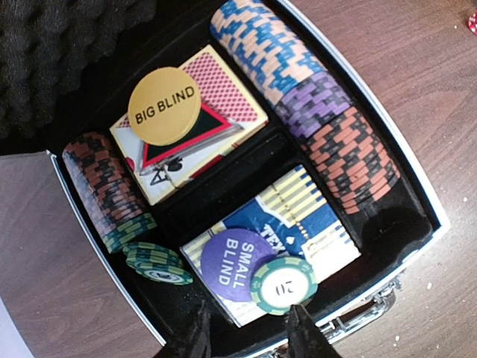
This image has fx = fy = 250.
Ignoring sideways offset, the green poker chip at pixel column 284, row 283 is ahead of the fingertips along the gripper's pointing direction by 3.8 cm.
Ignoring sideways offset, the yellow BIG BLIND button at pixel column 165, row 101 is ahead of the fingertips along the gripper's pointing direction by 7.9 cm.
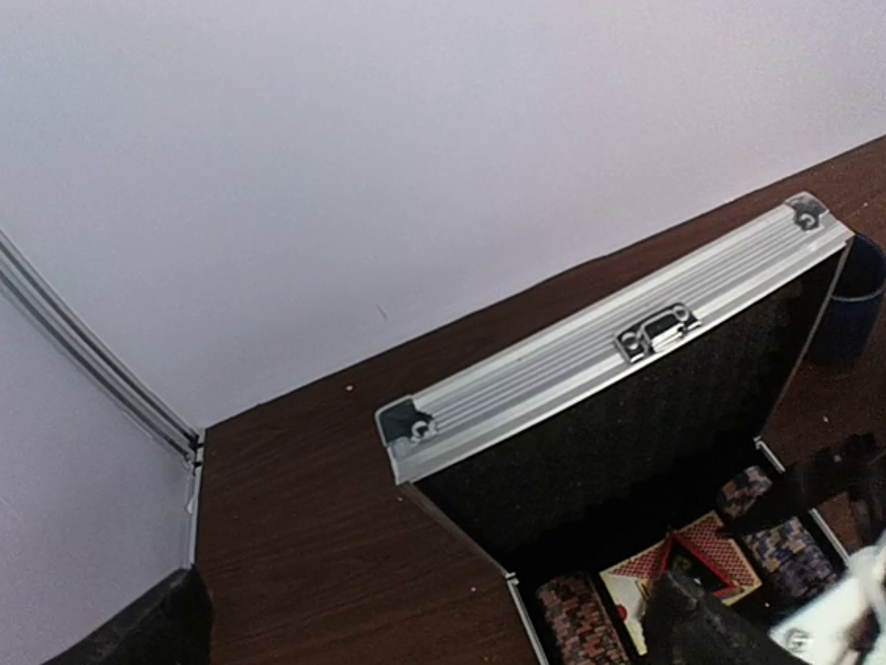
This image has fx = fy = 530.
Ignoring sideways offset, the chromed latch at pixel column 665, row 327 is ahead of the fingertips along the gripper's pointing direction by 9.2 cm.
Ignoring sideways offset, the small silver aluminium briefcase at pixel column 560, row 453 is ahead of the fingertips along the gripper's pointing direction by 12.9 cm.
